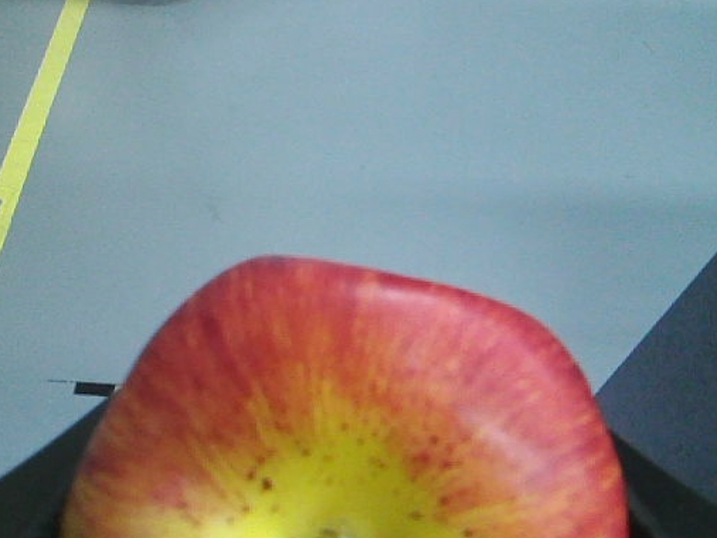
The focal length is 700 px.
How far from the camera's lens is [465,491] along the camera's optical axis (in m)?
0.082

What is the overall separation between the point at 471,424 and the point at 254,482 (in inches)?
1.04

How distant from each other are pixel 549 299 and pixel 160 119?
86.6 cm

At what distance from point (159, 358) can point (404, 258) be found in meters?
1.212

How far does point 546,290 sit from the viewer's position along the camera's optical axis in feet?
4.159

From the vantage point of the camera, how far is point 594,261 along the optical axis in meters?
1.308

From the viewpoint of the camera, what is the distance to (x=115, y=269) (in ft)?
4.127

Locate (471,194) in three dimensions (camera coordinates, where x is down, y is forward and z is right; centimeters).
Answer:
(-14.7, 138.4, 22.2)

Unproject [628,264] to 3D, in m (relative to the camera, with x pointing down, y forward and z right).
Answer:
(-0.009, 1.308, 0.499)

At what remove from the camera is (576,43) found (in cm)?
164.3

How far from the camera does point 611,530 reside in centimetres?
8.4

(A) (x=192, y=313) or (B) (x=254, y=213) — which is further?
(B) (x=254, y=213)

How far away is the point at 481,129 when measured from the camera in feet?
4.863

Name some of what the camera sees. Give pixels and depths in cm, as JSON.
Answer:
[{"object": "apple", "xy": [346, 445], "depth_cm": 8.3}]

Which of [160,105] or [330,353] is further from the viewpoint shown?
[160,105]

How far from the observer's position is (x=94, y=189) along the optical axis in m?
1.355

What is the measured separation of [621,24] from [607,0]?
91mm

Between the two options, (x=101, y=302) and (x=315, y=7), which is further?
(x=315, y=7)
